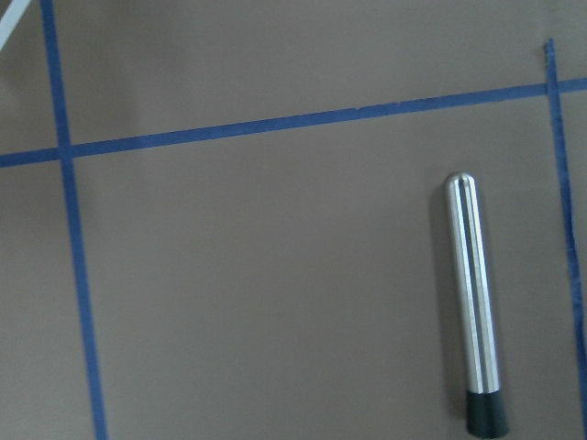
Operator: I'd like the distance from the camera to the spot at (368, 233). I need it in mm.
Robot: About 351 mm from the camera.
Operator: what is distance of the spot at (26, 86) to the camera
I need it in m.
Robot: Depth: 0.334 m.
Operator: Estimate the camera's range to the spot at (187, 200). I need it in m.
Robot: It's 0.343 m away.
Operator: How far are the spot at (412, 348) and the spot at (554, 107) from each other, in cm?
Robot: Close to 23.5 cm.
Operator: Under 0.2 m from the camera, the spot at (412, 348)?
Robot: No.
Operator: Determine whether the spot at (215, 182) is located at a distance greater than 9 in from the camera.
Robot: Yes.
